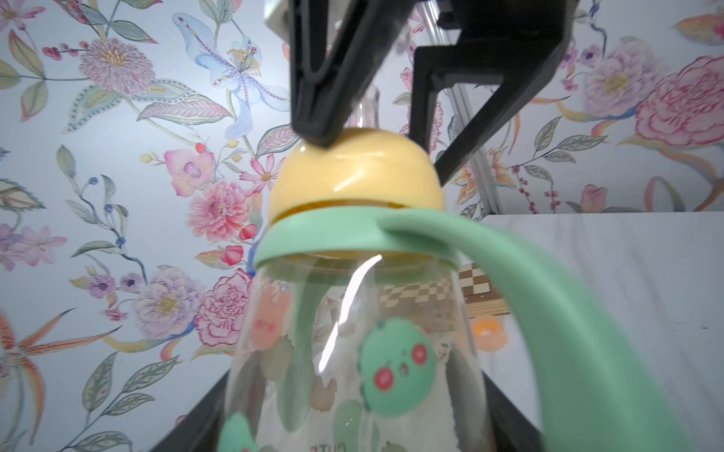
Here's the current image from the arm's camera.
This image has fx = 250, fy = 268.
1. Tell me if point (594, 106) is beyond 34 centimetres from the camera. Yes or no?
Yes.
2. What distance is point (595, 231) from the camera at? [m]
0.476 metres.
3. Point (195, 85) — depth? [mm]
502 millimetres.
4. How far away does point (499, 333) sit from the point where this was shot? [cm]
36.2 centimetres.
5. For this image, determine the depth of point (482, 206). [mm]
813 millimetres.
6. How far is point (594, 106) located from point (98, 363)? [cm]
103.8 centimetres.
